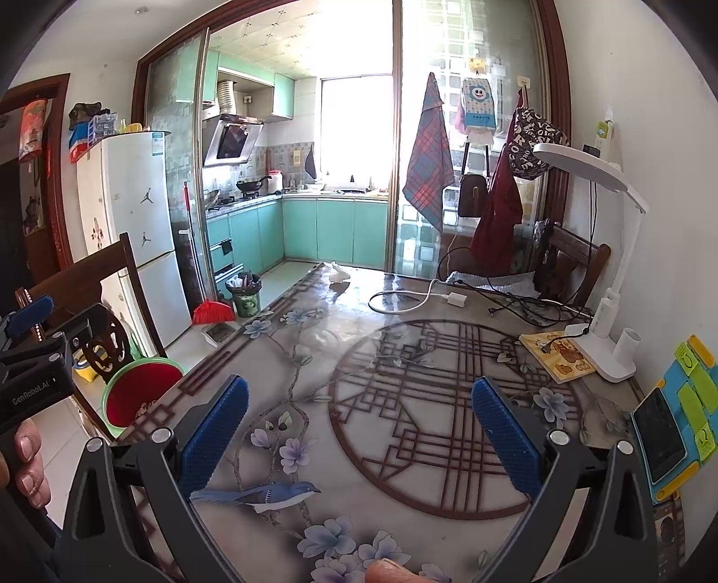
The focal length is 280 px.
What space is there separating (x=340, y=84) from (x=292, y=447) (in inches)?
143.26

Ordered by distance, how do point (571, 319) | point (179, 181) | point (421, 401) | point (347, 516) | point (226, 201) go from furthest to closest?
point (226, 201), point (179, 181), point (571, 319), point (421, 401), point (347, 516)

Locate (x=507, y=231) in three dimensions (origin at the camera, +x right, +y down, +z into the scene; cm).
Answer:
(61.2, -29.5, 100.5)

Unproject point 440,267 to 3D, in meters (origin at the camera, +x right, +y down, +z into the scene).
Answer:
(0.383, -0.167, 1.271)

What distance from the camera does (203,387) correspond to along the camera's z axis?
379mm

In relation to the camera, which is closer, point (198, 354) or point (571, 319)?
point (571, 319)

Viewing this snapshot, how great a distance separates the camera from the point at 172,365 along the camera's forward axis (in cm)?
53.1

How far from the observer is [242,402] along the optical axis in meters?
0.103

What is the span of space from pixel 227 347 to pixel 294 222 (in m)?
2.634

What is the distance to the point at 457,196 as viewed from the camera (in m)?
1.071

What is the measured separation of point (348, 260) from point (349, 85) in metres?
2.189

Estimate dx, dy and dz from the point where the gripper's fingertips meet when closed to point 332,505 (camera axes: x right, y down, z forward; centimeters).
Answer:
(-3.1, 18.3, 10.9)

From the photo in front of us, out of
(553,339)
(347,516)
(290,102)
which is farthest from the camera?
(290,102)

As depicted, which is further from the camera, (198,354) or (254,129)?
(254,129)

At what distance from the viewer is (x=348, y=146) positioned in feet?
9.341

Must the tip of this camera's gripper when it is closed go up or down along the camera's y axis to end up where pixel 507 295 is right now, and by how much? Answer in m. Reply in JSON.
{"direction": "up", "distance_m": 0.057}

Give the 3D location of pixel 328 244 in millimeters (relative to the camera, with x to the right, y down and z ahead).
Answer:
(-335, -626, 2908)

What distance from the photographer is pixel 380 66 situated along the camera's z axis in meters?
2.213

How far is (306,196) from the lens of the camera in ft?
8.960

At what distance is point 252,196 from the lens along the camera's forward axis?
8.481ft

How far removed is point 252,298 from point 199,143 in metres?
1.185

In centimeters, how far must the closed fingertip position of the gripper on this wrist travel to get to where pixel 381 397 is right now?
28.3

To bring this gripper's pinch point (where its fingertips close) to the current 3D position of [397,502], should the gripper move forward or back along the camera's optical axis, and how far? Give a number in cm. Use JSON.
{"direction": "forward", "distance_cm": 11.4}

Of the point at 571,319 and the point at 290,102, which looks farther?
the point at 290,102

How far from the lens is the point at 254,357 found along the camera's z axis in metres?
0.458

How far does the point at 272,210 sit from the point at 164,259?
1422 millimetres

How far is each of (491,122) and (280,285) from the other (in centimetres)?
218.8
